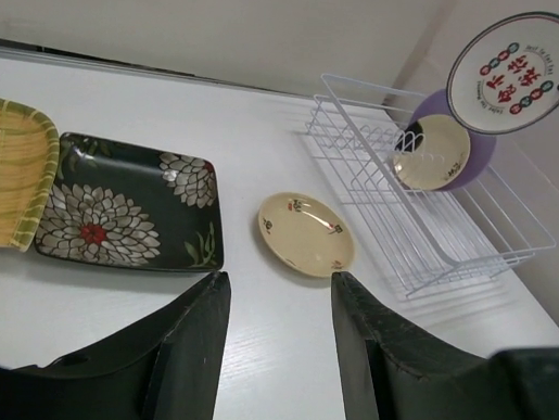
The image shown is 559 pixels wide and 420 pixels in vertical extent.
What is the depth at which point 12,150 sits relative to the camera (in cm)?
47.9

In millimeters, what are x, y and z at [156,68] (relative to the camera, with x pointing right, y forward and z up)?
(-213, 757, 245)

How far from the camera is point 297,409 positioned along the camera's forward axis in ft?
1.40

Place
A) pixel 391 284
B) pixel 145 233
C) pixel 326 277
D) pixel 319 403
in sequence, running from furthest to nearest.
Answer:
pixel 391 284 > pixel 326 277 > pixel 145 233 > pixel 319 403

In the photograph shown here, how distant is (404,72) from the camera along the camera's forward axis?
1.04m

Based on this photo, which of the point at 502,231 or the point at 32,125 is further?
the point at 502,231

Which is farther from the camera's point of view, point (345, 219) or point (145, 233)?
point (345, 219)

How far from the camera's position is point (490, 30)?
60.7 cm

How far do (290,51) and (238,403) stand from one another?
2.204 feet

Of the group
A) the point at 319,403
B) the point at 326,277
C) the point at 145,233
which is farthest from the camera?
the point at 326,277

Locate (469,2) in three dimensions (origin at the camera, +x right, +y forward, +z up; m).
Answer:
(0.400, 0.893, 0.435)

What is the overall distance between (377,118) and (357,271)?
506 millimetres

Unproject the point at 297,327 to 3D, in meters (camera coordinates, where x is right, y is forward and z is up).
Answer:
(0.022, 0.496, -0.139)

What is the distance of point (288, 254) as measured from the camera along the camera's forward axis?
1.853ft

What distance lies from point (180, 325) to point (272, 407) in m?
0.37

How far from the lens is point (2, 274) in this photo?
1.304ft

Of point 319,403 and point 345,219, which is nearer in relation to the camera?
point 319,403

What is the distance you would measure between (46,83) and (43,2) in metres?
0.11

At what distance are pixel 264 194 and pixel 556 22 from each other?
45.1 centimetres

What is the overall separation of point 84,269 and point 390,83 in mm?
860

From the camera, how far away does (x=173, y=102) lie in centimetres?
69.2

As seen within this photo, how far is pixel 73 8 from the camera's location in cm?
62.9

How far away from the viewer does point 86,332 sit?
392 millimetres
